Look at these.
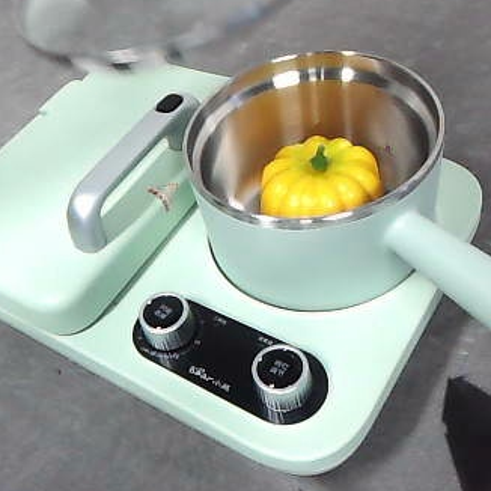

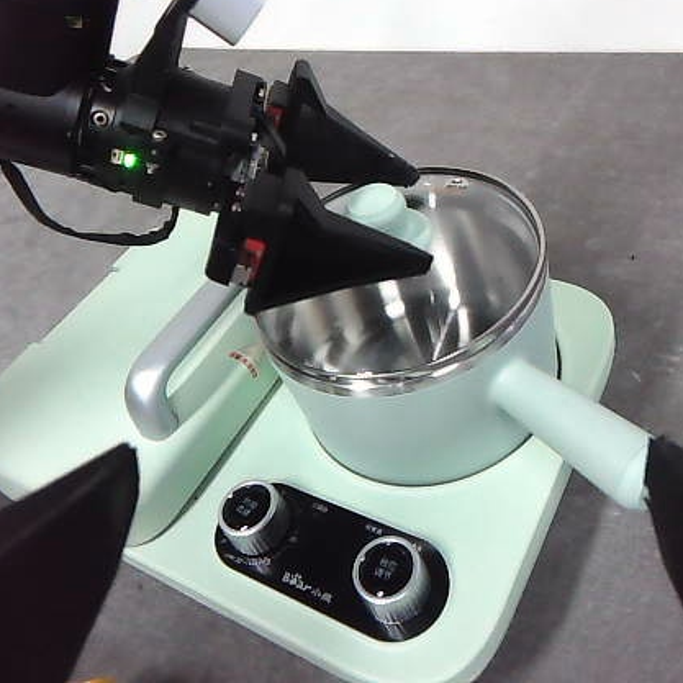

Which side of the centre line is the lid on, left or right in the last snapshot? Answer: right
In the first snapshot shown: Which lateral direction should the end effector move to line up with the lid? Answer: left
